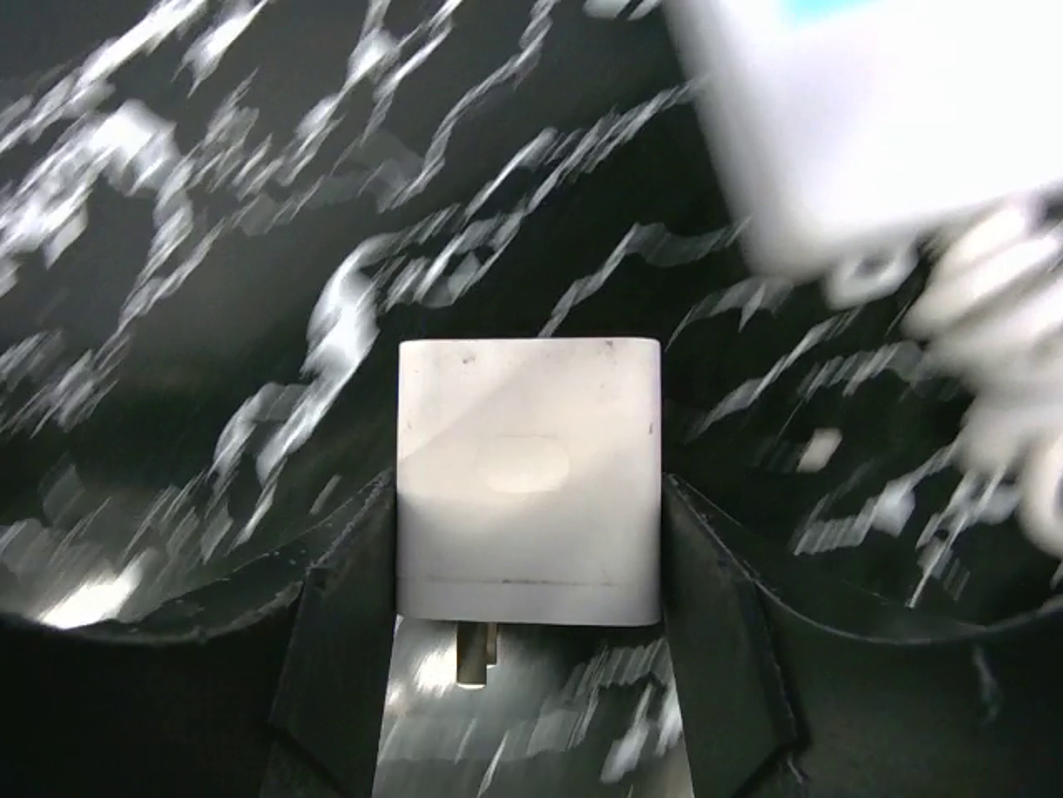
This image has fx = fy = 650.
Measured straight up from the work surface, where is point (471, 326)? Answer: around 0mm
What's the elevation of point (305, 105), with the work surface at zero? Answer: around 0mm
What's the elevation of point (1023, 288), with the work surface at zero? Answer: around 21mm
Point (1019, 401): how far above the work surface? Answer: around 20mm
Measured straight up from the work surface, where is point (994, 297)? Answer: around 20mm
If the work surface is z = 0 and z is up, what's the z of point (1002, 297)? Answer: around 20mm
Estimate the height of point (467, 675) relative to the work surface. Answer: around 33mm
